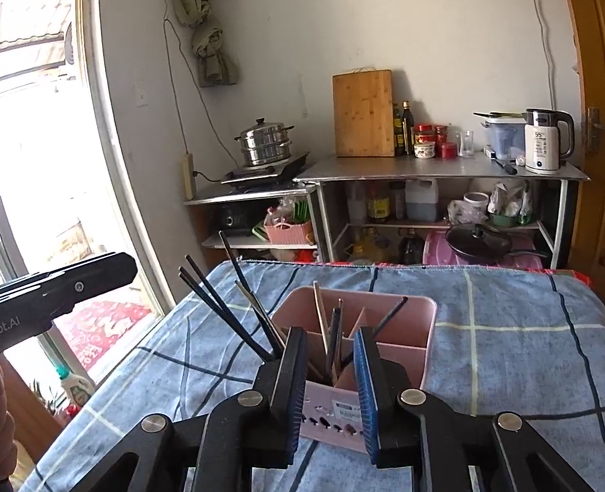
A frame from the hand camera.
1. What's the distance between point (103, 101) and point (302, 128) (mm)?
Just about 1071 mm.
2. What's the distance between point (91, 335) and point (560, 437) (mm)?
Just about 2370 mm.
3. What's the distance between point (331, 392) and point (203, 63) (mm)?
Just about 1888 mm.
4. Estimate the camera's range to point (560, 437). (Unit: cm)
20.1 cm.
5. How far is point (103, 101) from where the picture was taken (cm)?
Roughly 114.3 cm.
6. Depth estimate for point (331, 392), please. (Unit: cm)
24.6 cm from the camera.
